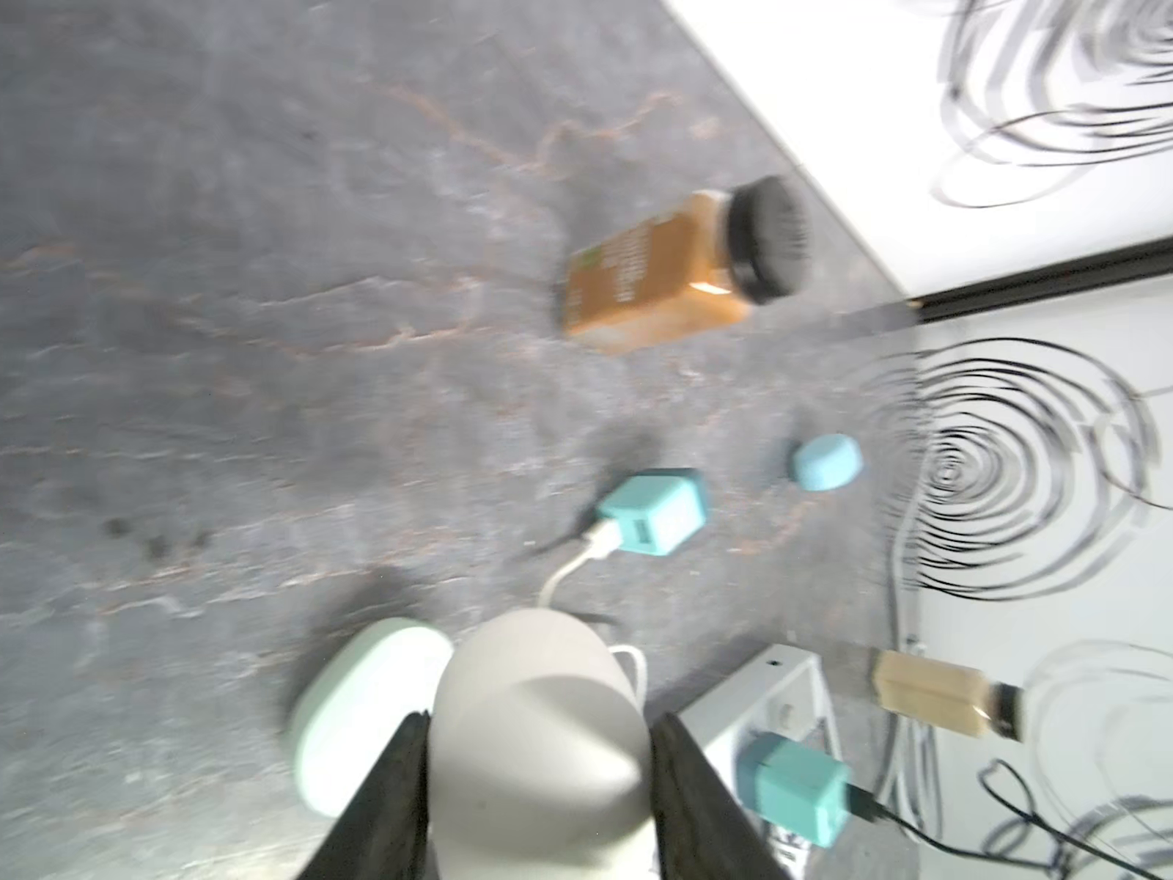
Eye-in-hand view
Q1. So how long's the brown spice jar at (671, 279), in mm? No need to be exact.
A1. 104 mm

